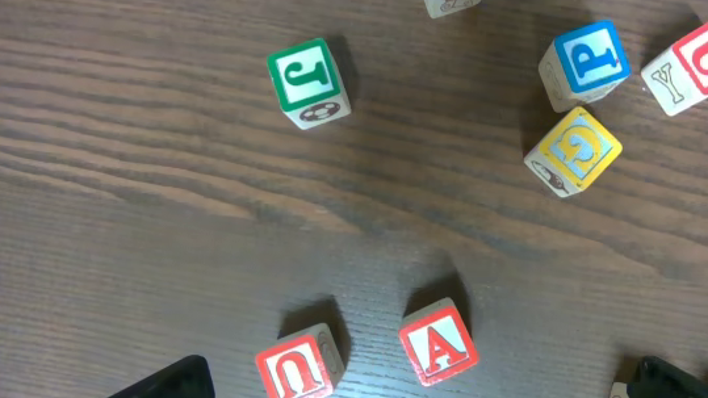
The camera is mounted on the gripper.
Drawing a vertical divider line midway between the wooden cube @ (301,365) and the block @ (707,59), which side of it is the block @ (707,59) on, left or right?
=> right
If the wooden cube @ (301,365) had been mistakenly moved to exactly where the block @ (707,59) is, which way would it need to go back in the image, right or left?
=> left
